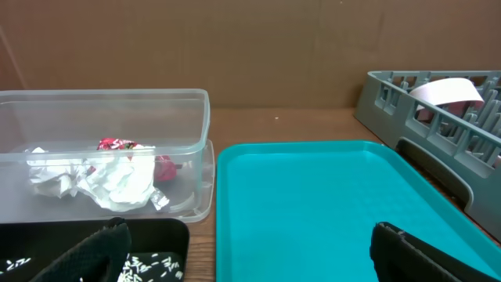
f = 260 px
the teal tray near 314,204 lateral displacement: Right by 8.5 cm.
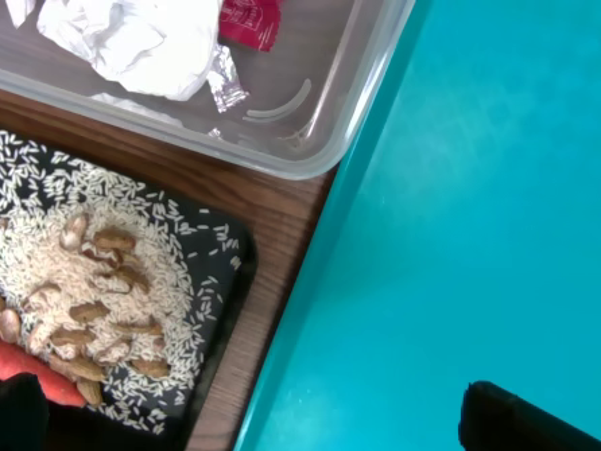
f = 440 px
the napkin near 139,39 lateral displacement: Left by 5.3 cm.
